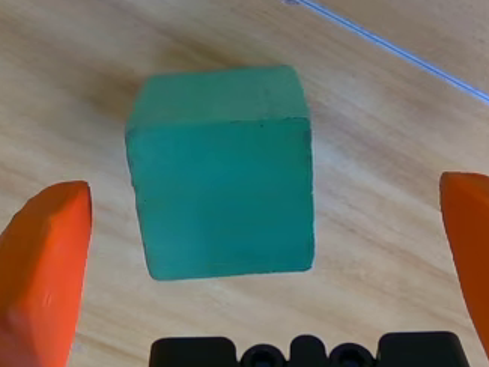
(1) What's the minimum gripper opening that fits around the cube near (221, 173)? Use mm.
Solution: It measures about 40 mm.
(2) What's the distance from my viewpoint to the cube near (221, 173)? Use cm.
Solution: About 13.2 cm from the camera.
